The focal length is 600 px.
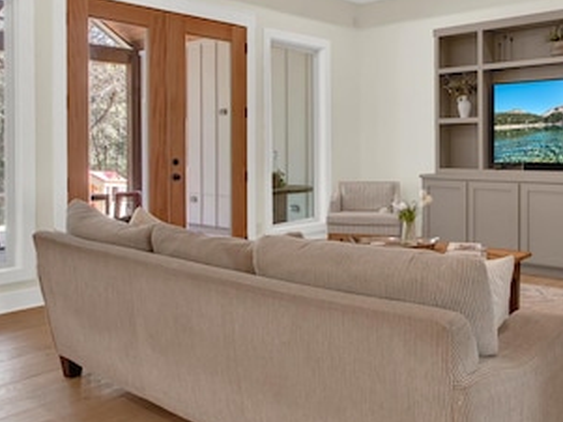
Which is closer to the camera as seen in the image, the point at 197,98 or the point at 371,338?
the point at 371,338

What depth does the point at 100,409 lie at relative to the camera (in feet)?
9.48

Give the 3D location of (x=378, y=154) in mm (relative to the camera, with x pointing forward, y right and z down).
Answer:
(6993, 1167, -685)

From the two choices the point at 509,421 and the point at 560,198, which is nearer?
the point at 509,421

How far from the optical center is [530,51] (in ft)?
18.2

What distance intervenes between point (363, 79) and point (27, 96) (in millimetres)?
3868

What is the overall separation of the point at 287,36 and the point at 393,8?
139cm

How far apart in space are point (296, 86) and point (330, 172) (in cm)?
106

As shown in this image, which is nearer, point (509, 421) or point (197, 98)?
point (509, 421)

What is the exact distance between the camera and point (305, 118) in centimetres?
682

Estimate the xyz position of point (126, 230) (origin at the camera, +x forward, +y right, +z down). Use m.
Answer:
(2.82, -0.68, 0.08)

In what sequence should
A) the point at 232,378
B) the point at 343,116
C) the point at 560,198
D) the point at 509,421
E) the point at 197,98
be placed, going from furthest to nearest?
the point at 343,116, the point at 197,98, the point at 560,198, the point at 232,378, the point at 509,421

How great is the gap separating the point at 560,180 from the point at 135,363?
3899 mm

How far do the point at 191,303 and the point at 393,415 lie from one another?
89 cm

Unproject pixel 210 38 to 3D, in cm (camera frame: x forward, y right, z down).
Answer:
(569, -66, -165)

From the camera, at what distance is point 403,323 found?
5.15ft

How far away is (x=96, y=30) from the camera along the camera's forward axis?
4.95 meters

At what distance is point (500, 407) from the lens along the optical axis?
156cm

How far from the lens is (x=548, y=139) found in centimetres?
528

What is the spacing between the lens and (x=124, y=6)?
5.02 metres

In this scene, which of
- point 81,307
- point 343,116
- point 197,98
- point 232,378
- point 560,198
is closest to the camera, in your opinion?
point 232,378

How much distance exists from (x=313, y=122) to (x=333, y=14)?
1290 millimetres

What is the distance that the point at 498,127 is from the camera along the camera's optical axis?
5647 mm
